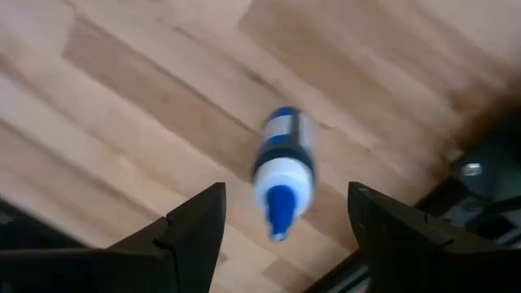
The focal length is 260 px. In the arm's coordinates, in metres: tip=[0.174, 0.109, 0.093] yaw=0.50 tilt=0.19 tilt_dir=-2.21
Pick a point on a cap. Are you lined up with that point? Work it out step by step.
Cap: at (281, 199)
Where the gripper would land: (290, 178)
Gap right in the image ≈ -0.003 m
Gap up in the image ≈ -0.006 m
Image right, in the arm's axes = (cos(yaw), sin(yaw)) = (cos(0.50), sin(0.50)) = (0.878, 0.479)
Image up, in the arm's axes = (-sin(yaw), cos(yaw)) = (-0.479, 0.878)
Move = gap right × image right + gap up × image up = -0.003 × (0.878, 0.479) + (-0.006) × (-0.479, 0.878) = (0.000, -0.007) m
Goal = tip + move = (0.174, 0.109) + (0.000, -0.007) = (0.174, 0.102) m
Distance to move = √(0.000² + (-0.007)²) = 0.007 m
Lined up (within 0.02 m)? 0.007 < 0.02, so yes
